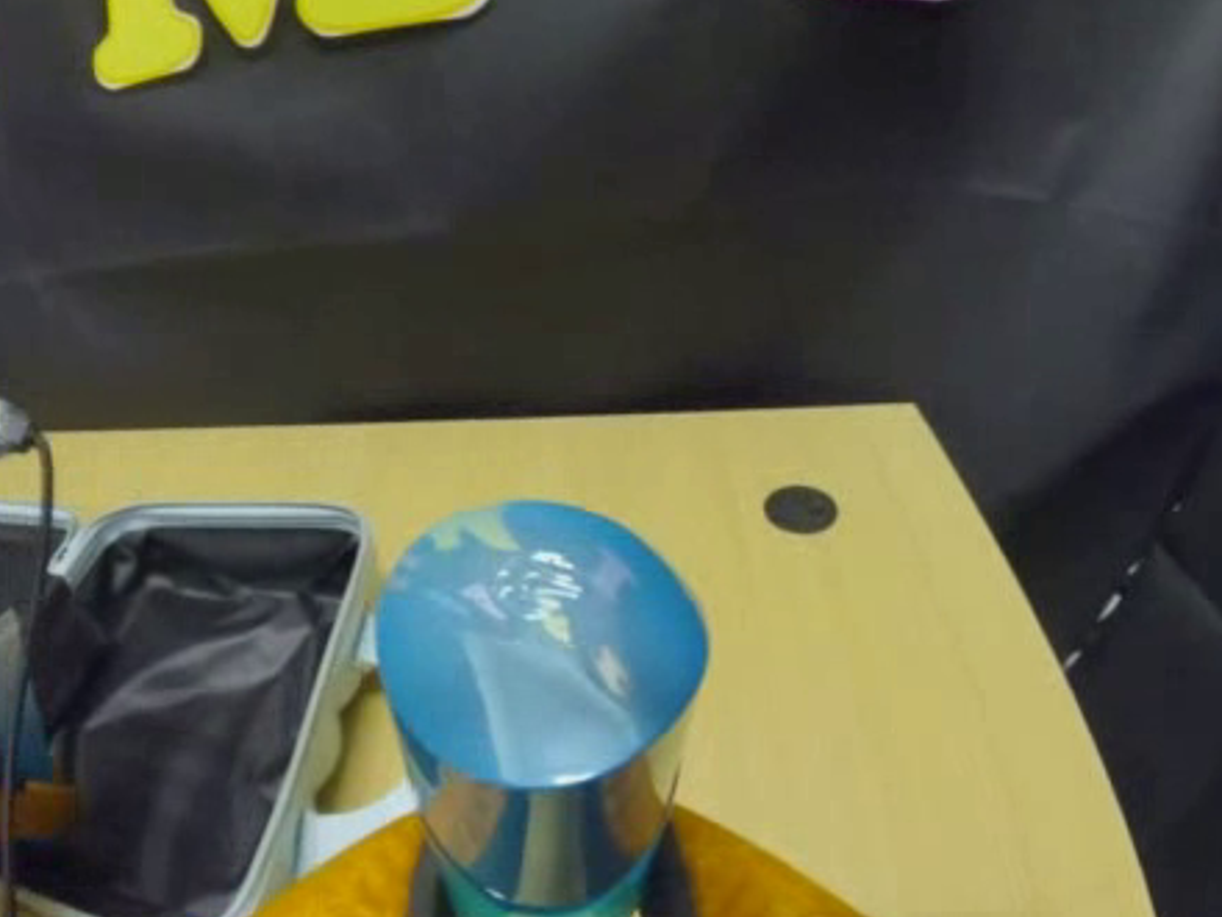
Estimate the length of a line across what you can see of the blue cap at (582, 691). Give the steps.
Real size ~ 3.1 cm
Edges: (400, 743), (707, 656)
Size in pixels = sqrt((707 - 400)**2 + (743 - 656)**2) = 319 px
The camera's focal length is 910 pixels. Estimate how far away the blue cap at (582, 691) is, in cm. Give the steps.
Distance from the camera = focal length * real size / size in pixels = 910 * 3.1 / 319 = 8.8 cm
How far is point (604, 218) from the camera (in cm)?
69.9
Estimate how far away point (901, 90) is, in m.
0.607
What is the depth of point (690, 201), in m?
0.683
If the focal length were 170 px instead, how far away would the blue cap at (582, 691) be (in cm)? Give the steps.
Distance from the camera = focal length * real size / size in pixels = 170 * 3.1 / 319 = 1.7 cm
